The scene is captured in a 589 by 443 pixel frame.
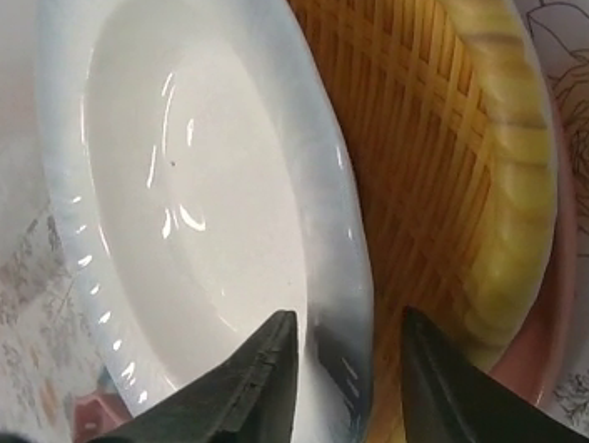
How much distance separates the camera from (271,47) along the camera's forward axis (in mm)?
127

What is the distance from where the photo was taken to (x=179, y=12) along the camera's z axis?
17.5 cm

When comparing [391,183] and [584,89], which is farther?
[391,183]

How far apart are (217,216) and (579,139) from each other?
0.118 metres

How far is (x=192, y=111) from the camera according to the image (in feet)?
0.696

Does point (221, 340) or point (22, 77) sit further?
point (22, 77)

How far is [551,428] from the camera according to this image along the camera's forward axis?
3.03 inches

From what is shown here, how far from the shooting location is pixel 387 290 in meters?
0.165

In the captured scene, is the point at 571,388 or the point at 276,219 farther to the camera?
the point at 276,219

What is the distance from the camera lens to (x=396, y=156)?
152mm

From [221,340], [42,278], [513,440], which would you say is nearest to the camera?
[513,440]

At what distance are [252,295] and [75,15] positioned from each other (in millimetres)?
101

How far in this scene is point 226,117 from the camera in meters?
0.199

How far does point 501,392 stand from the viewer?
0.302 feet

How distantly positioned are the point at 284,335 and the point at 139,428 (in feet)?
0.145

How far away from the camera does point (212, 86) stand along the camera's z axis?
199 mm

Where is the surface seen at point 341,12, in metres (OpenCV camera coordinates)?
(0.011, -0.049, 0.154)

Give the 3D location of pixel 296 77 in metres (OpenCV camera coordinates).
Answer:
(0.001, -0.026, 0.122)

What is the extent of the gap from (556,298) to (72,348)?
43.5 cm

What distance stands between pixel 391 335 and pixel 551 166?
0.227 ft

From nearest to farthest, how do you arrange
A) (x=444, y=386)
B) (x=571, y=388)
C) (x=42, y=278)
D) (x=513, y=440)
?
(x=513, y=440) < (x=444, y=386) < (x=571, y=388) < (x=42, y=278)

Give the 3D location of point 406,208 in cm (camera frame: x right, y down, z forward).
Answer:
(2.6, -0.3, 15.3)
